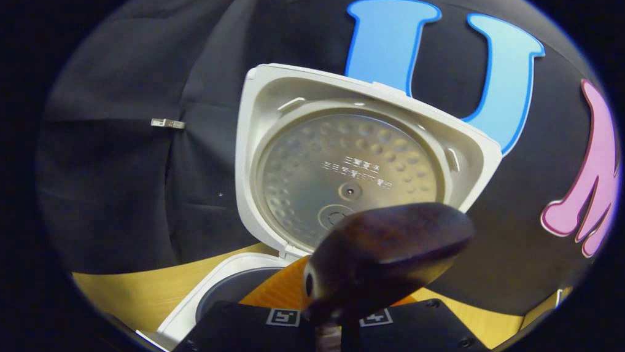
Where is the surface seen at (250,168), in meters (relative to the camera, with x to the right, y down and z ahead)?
(-0.065, -0.009, 0.201)

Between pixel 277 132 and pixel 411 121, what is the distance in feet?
0.372

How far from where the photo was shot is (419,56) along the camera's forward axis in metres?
0.192

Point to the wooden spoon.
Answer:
[385, 255]

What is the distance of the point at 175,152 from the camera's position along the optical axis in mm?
423

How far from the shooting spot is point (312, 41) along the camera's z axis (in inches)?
10.96

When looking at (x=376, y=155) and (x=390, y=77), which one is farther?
(x=390, y=77)

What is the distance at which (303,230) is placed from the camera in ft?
0.766

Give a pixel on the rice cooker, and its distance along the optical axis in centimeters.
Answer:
(350, 172), 17.4 centimeters

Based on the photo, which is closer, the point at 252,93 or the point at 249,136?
the point at 252,93

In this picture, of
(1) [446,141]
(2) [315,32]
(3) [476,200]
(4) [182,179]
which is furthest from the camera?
(4) [182,179]

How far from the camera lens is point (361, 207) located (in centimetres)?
18.9

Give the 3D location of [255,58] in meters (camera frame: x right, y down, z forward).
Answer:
(-0.129, -0.293, 0.356)

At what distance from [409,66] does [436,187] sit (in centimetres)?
19.1

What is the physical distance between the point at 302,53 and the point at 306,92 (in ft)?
0.769

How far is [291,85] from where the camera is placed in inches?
5.66

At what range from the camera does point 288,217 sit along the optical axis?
23.0cm

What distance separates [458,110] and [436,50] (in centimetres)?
9.7

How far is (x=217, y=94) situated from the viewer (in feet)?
1.312
